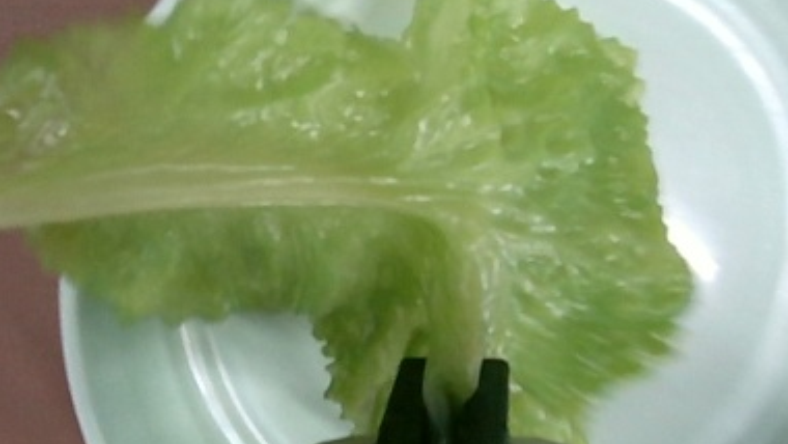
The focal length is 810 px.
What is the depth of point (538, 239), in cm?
16.6
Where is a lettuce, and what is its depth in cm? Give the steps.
Pixel: (434, 191)
Opposite edges: (32, 41), (690, 278)
Size in pixels = sqrt((690 - 32)^2 + (278 - 41)^2) = 699 px
Physical size ≈ 14.7 cm
Distance = focal length * physical size / size in pixels = 810 * 14.7 / 699 = 17.0 cm
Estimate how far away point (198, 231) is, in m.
0.156
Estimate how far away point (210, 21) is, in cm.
15.5
